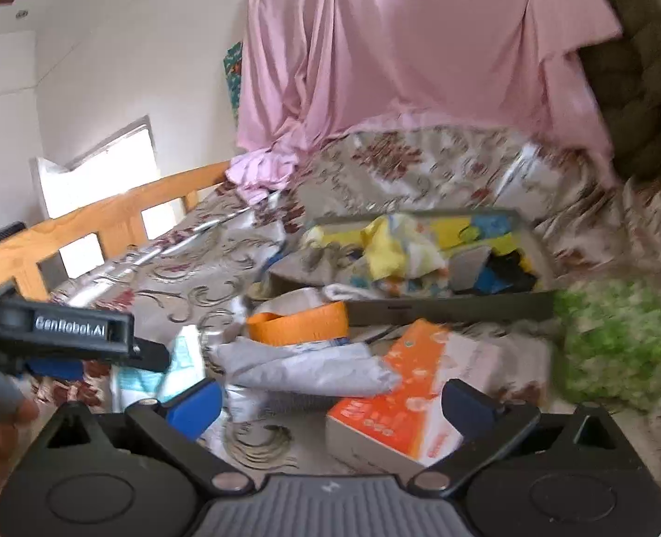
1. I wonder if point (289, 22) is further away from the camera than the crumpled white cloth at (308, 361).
Yes
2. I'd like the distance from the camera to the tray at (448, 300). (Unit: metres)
Roughly 0.326 m
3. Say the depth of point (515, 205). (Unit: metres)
Roughly 0.530 m
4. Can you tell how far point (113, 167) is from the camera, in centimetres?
Roughly 156.0 cm
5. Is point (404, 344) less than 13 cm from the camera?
No
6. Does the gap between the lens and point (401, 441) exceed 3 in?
Yes
